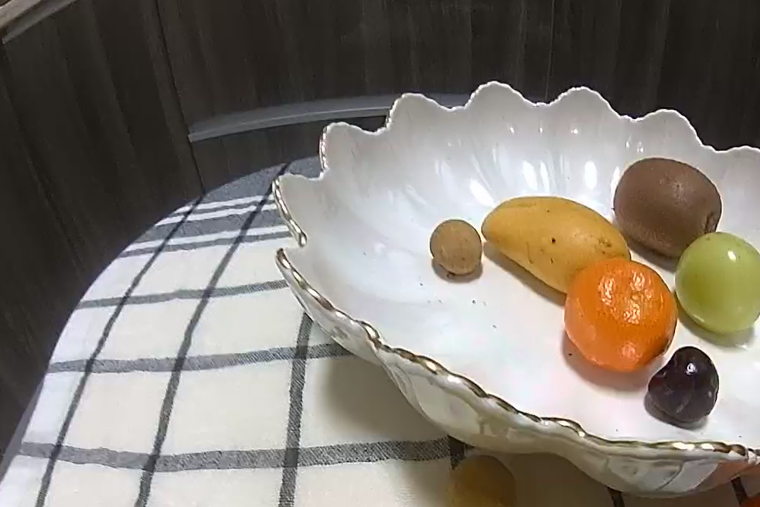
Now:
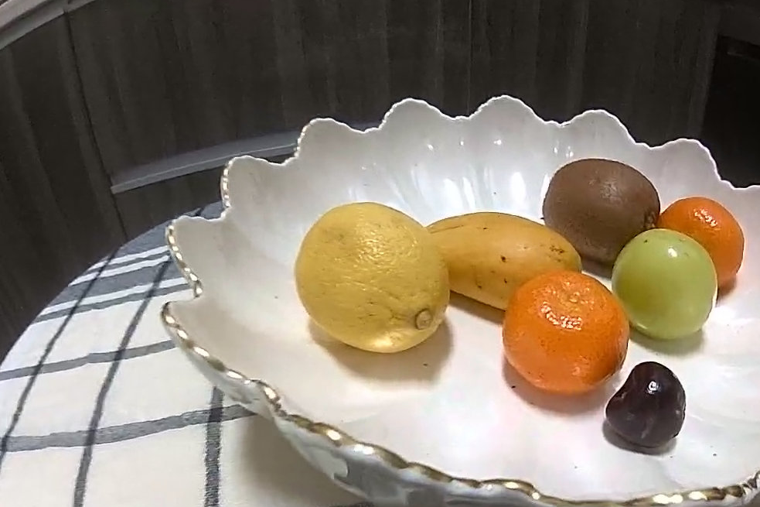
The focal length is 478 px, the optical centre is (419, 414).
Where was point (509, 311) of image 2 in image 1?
[573, 288]
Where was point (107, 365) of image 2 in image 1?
[195, 301]
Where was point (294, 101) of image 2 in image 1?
[375, 67]
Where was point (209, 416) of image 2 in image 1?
[296, 352]
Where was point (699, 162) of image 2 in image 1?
[759, 171]
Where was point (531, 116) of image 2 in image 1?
[607, 109]
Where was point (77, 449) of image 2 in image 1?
[165, 374]
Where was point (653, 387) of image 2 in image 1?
[691, 368]
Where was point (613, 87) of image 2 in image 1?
[690, 82]
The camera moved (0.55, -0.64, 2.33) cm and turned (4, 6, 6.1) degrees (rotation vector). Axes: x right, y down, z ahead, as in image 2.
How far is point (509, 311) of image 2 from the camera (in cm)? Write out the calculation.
Match in image 1: (573, 288)
Lens distortion: too large to triangulate
Depth by eye ≈ 16.1 cm
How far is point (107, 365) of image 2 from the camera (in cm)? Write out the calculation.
Match in image 1: (195, 301)
Lens distortion: too large to triangulate
Depth by eye ≈ 20.3 cm
